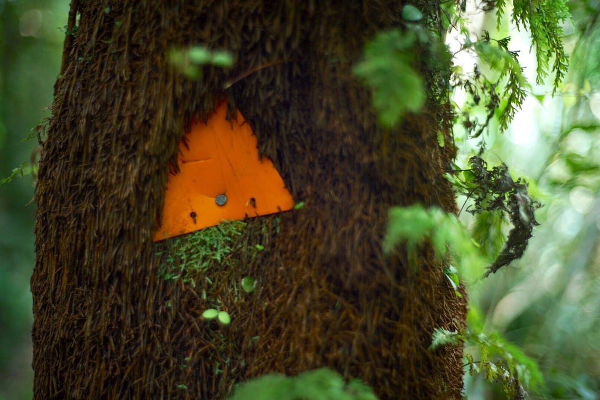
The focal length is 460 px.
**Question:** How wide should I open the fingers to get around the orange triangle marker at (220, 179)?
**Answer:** Roughly 0.111 metres.

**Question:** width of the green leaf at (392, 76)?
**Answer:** Around 0.041 metres, I'd say.

